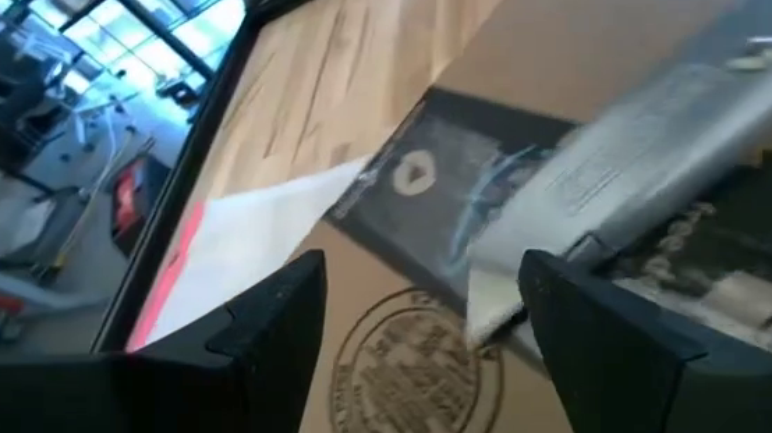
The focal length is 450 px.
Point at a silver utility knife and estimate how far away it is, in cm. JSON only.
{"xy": [679, 128], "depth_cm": 11.4}
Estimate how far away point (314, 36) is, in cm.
51.9
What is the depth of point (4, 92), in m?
3.503
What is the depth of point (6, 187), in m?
3.313
